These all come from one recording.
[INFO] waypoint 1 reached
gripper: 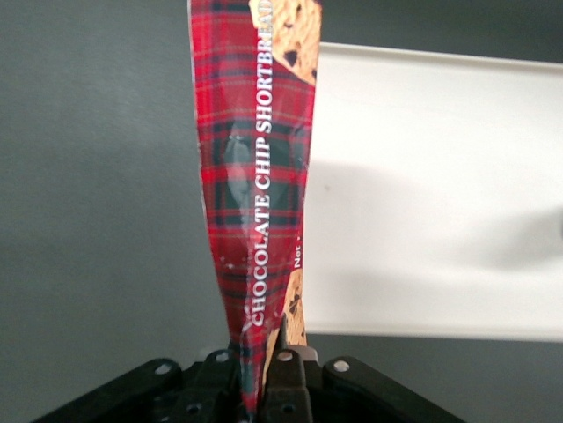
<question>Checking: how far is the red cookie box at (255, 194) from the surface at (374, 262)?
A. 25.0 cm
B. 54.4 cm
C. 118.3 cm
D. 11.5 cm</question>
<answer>A.</answer>
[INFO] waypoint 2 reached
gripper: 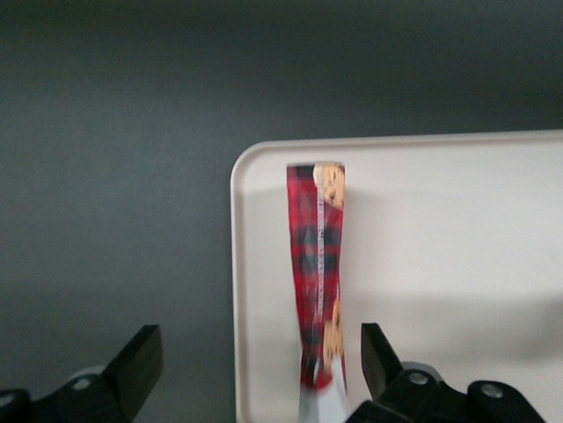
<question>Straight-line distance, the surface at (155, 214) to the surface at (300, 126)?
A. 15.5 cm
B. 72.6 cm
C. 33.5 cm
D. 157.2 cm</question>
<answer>A.</answer>
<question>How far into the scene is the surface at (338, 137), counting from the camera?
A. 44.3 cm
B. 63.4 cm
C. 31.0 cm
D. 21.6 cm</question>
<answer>C.</answer>
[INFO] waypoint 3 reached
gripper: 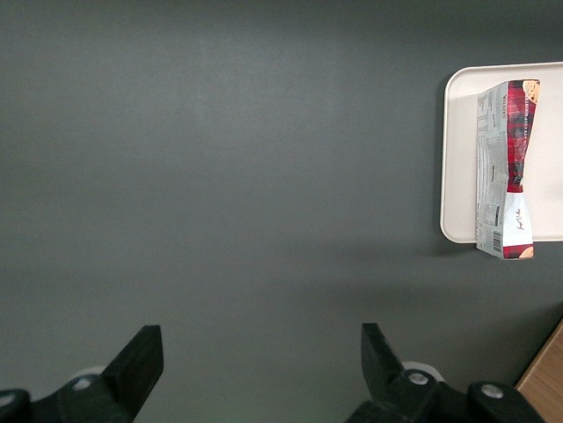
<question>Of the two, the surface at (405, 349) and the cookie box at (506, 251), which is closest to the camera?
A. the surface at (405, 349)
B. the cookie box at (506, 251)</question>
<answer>B.</answer>
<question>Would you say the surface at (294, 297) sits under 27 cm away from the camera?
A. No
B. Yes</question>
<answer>A.</answer>
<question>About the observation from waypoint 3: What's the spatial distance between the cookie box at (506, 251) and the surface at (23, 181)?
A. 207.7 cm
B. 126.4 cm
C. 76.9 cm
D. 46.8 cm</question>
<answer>C.</answer>
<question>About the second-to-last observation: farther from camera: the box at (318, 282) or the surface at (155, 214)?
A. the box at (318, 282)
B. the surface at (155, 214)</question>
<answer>B.</answer>
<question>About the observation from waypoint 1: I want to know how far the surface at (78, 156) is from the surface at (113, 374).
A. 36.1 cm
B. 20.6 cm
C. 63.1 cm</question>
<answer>B.</answer>
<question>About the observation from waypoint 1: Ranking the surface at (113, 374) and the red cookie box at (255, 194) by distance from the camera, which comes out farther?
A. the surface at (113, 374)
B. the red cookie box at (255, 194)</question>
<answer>A.</answer>
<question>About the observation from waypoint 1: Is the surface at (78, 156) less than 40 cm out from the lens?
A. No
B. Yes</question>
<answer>B.</answer>
